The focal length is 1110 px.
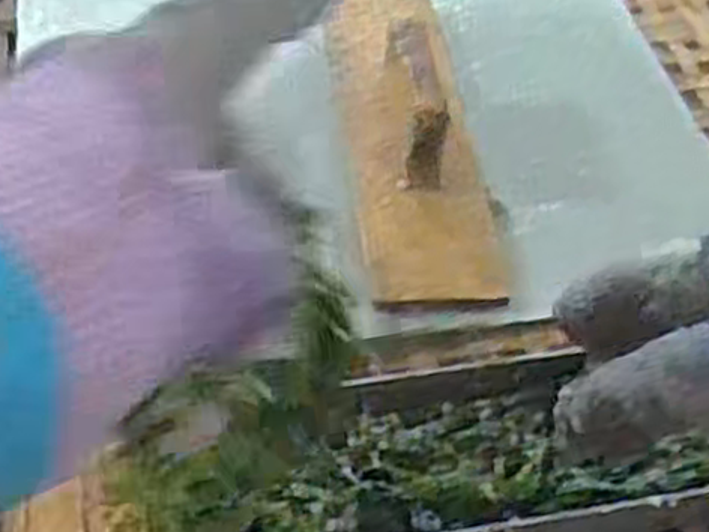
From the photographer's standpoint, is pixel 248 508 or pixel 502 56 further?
pixel 502 56

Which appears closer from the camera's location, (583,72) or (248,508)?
(248,508)

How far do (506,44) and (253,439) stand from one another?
0.804 ft

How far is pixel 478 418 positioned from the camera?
358 millimetres

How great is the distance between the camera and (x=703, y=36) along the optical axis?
0.541m

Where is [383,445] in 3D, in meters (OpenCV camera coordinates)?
(0.009, 0.056, 0.349)

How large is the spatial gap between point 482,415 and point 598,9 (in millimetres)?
257

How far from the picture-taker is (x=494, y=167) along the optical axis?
44.5cm

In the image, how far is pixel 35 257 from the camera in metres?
0.166

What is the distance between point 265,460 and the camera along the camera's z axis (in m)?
0.339

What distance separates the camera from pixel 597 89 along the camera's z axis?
48.7 centimetres

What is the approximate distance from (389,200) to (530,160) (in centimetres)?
6.9

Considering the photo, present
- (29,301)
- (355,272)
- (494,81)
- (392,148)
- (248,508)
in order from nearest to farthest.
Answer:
(29,301), (248,508), (355,272), (392,148), (494,81)

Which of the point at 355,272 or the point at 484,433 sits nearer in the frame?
the point at 484,433

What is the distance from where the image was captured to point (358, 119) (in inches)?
17.57

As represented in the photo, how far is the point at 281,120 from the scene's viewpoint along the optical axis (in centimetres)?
44.9

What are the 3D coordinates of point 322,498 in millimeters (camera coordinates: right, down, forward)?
(-10, 70, 334)

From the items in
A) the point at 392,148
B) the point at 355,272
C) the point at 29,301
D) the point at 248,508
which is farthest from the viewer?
the point at 392,148

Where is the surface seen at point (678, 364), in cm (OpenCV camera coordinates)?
(6.8, 2.1, 23.1)

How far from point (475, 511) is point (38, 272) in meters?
0.198

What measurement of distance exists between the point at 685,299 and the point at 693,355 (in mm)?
24

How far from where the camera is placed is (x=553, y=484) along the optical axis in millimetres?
340
